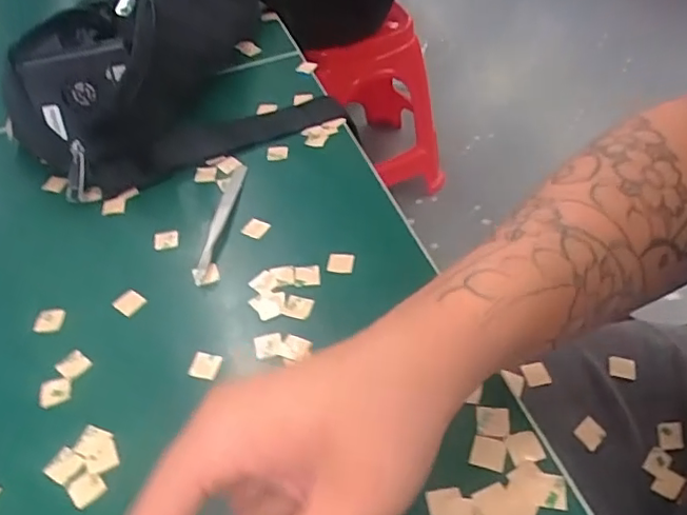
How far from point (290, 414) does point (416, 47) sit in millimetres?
1263

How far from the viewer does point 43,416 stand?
0.341 metres

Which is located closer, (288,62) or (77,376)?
(77,376)

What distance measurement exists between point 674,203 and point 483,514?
0.175m

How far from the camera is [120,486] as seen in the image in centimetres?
30.8

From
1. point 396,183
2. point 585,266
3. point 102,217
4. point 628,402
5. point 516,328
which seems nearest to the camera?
point 516,328

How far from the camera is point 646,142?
1.027 ft

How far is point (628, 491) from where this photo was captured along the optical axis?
390mm

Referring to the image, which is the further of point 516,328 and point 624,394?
point 624,394

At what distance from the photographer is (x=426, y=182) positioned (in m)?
1.529

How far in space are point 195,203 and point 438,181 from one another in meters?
1.148

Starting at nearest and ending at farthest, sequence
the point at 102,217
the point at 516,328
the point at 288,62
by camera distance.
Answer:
the point at 516,328 < the point at 102,217 < the point at 288,62

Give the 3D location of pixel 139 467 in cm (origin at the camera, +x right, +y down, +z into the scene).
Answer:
(-10.1, 10.4, 31.3)

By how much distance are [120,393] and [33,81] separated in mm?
249

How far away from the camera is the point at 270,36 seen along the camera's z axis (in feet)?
2.092

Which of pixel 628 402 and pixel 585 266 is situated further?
pixel 628 402

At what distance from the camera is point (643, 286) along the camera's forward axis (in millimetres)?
306

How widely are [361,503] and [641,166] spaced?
21.2 cm

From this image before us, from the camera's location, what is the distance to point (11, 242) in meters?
0.446

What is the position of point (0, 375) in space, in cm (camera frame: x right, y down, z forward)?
(-19.9, 6.8, 36.6)

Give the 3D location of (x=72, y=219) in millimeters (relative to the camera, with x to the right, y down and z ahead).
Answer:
(-197, -28, 453)

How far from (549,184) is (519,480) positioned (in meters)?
0.145

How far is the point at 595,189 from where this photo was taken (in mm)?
299
